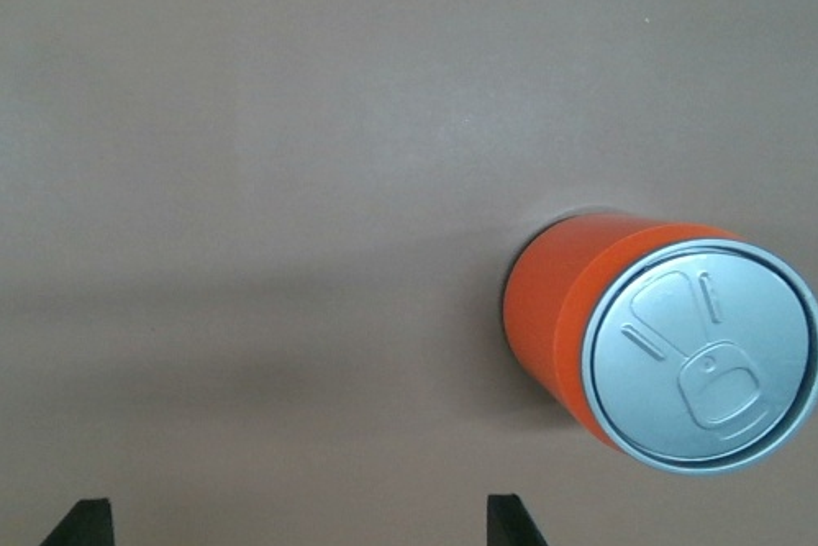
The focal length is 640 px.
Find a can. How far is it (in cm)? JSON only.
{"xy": [676, 336], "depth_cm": 42.8}
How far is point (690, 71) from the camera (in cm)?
59.9
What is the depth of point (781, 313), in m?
0.424
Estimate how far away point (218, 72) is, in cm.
61.2
